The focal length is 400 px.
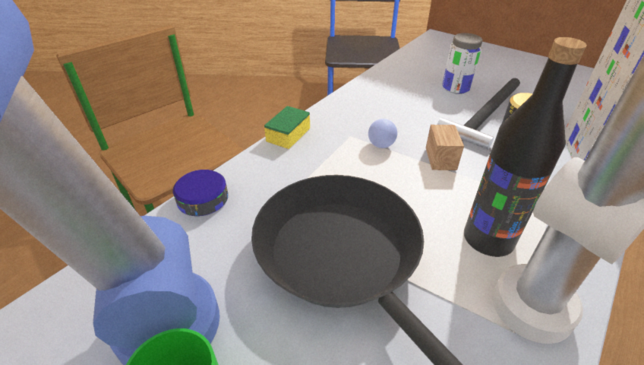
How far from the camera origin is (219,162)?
152.4 centimetres

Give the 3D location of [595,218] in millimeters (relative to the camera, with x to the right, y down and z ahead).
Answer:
(250, 33, 362)

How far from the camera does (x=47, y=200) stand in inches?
11.67

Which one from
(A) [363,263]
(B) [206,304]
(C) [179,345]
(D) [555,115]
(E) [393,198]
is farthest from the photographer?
(E) [393,198]

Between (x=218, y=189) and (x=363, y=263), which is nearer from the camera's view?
(x=363, y=263)

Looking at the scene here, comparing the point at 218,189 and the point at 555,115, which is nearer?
the point at 555,115

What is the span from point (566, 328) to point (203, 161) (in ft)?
4.344

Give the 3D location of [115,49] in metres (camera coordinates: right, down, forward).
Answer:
(-0.748, -0.481, 1.439)

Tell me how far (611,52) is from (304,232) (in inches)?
23.52

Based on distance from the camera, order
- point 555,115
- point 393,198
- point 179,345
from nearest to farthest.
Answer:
point 179,345 < point 555,115 < point 393,198

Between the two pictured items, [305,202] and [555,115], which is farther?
[305,202]

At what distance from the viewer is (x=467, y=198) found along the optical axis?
0.670 m

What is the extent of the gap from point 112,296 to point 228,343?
165 millimetres

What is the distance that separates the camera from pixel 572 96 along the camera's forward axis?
944mm

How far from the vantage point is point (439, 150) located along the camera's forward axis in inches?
27.53

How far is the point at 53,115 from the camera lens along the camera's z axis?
298 mm

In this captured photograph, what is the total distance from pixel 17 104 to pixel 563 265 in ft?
1.648

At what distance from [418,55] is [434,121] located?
0.349 m

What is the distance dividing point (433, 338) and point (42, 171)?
0.388 meters

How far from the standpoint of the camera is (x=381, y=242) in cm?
59.3

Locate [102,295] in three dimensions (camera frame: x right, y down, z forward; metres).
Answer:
(-0.209, 0.107, 0.377)

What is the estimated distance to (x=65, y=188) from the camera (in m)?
0.303

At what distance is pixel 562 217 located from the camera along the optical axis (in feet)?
1.263
